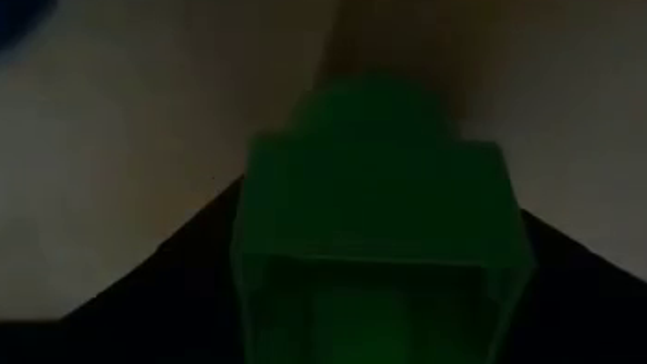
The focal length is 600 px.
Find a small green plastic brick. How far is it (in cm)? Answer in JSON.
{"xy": [383, 255], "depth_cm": 6.8}
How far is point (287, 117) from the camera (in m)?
0.11
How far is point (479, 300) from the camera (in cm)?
8.4
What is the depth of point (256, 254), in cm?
7.0
